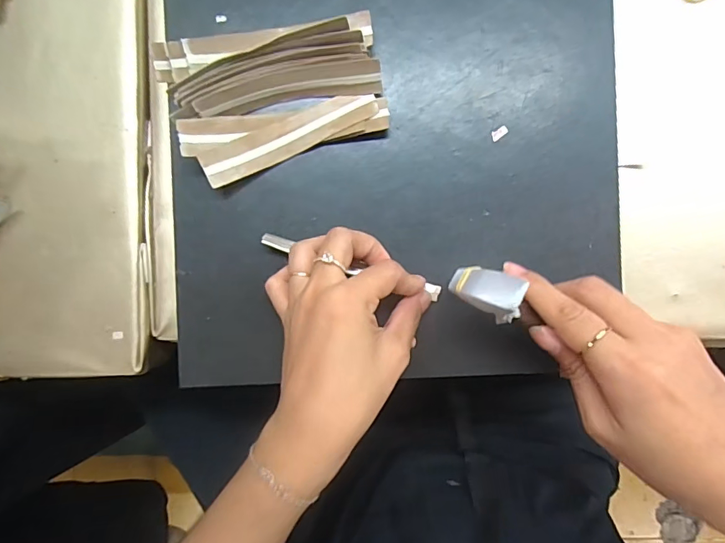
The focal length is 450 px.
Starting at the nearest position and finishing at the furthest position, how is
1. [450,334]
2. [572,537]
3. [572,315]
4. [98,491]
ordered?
[572,315]
[450,334]
[572,537]
[98,491]

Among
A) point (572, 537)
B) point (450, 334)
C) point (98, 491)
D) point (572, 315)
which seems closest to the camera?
point (572, 315)

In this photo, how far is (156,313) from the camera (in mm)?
333

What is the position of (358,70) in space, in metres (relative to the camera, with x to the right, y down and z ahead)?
(-0.002, -0.128, 0.283)

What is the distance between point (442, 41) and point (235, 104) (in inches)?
5.67

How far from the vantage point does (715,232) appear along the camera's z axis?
318mm

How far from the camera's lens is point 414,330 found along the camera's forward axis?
269 millimetres

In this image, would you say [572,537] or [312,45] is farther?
[572,537]

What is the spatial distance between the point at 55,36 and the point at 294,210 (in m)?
0.23

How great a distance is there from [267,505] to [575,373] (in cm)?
17.5

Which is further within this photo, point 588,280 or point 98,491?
point 98,491

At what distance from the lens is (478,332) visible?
304mm

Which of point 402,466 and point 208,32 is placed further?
point 402,466

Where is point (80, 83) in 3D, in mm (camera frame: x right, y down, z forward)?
(-210, -140, 331)

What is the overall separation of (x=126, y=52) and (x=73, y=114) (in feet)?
0.20

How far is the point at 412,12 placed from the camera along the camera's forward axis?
0.30 meters

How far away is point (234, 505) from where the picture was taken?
247mm

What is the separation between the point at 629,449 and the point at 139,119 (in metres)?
0.38

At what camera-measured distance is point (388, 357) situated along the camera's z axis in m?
0.25

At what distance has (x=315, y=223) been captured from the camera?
0.31m

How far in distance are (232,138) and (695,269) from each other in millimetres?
331

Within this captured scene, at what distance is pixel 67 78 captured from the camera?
1.088 feet

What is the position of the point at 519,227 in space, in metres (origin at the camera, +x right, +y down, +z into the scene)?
(0.105, -0.030, 0.299)
